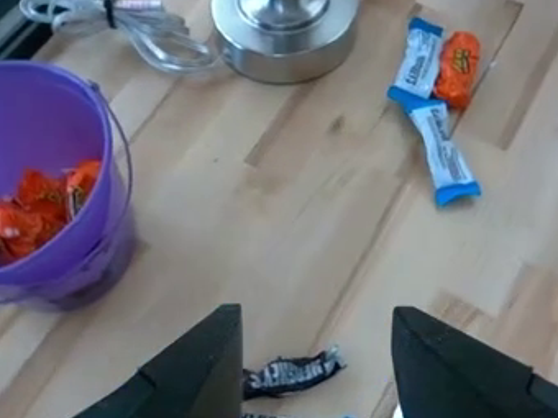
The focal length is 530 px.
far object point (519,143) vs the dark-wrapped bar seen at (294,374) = point (519,143)
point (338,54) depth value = 453 millimeters
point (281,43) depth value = 436 millimeters
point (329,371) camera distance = 332 millimeters
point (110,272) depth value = 365 millimeters
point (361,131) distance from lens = 434 millimeters
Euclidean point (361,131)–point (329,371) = 197 millimeters
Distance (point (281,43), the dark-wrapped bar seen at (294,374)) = 260 millimeters
